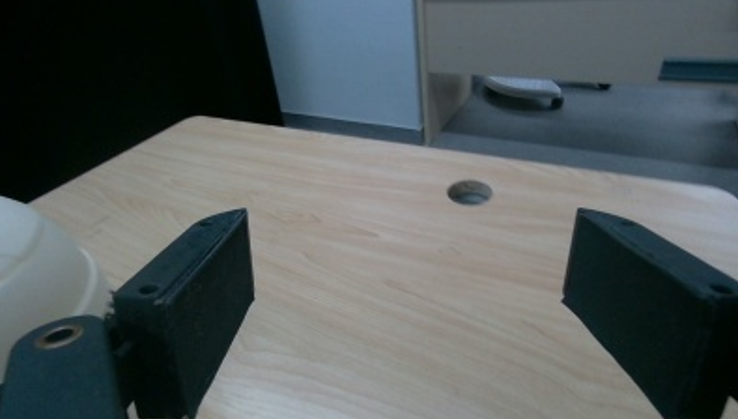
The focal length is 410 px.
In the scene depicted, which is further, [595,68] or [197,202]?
[595,68]

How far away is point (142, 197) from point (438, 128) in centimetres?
141.2

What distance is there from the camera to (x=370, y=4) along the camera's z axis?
1.47m

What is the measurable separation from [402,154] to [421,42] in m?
1.09

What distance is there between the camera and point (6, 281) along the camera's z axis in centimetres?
17.0

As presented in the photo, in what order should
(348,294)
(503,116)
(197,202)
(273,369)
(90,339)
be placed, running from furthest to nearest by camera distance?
1. (503,116)
2. (197,202)
3. (348,294)
4. (273,369)
5. (90,339)

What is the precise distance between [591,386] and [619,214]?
19.4 cm

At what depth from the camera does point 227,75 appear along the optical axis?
1616mm

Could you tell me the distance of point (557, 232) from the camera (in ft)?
1.24

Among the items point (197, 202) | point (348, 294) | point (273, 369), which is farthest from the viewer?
point (197, 202)

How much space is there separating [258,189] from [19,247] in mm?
332

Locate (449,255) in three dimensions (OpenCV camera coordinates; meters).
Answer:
(0.074, 0.042, 0.373)

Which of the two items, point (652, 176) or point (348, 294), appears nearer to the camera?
point (348, 294)

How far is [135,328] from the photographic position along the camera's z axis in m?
0.06

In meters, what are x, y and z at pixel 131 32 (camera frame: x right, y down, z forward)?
(-0.844, -0.629, 1.438)

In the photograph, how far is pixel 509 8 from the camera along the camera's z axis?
127.6 cm

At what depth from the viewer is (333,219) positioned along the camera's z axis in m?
0.44

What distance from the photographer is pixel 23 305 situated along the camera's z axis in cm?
17.3

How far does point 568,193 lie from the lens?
1.384 ft

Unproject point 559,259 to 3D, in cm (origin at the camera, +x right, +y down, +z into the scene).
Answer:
(16.6, 4.3, 35.1)

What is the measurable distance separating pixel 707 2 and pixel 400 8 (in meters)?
0.88

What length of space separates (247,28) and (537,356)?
159.1 centimetres

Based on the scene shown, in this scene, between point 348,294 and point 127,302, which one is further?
point 348,294
